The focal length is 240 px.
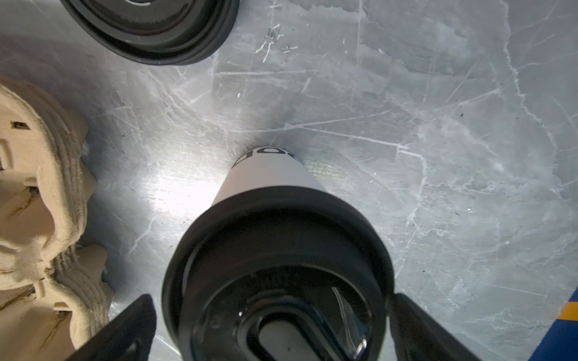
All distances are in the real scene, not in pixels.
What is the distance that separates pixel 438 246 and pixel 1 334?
37.4 cm

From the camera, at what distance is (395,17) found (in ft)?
0.528

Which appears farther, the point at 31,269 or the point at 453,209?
the point at 453,209

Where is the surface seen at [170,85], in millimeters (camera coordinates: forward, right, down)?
(161, -85, -64)

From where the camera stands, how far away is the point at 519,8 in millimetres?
167

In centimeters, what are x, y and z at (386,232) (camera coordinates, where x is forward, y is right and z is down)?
(22.2, 8.6, 4.3)

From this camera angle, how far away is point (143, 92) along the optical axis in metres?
0.161

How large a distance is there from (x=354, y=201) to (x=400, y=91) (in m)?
0.087

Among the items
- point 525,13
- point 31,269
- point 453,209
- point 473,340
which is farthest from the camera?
point 473,340

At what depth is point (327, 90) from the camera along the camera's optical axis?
17.3 cm

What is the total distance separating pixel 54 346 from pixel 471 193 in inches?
14.33

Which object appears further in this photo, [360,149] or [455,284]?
[455,284]

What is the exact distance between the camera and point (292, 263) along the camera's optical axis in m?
0.071

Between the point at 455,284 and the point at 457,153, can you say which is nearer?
the point at 457,153

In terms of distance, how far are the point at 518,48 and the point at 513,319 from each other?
0.839ft

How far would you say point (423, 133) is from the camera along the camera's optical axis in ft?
0.630

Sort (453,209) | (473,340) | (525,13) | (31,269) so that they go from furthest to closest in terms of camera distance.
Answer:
1. (473,340)
2. (453,209)
3. (525,13)
4. (31,269)

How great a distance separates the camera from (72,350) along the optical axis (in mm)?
182

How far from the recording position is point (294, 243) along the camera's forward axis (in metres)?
0.072

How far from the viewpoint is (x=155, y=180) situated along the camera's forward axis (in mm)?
185

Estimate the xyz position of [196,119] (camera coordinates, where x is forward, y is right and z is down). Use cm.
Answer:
(17.2, -7.0, -4.3)

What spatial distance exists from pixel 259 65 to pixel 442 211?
0.631ft

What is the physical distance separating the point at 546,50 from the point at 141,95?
290 mm
